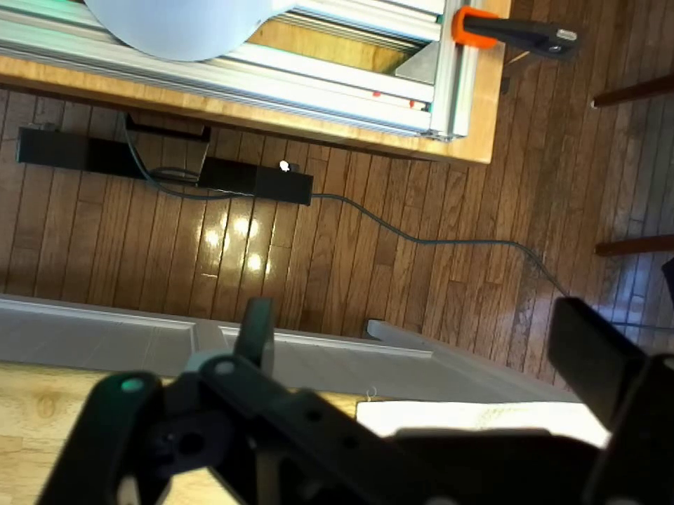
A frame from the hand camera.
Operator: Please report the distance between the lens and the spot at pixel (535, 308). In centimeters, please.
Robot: About 153.2 cm.
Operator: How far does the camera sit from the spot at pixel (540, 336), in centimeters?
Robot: Depth: 154.5 cm.
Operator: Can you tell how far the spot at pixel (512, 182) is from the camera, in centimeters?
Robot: About 149.3 cm from the camera.
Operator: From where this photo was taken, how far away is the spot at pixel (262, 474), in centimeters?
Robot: Depth: 9.6 cm.
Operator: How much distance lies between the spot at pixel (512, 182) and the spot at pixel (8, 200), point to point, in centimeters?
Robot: I'd say 129.3 cm.
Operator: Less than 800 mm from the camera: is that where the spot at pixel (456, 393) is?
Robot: yes
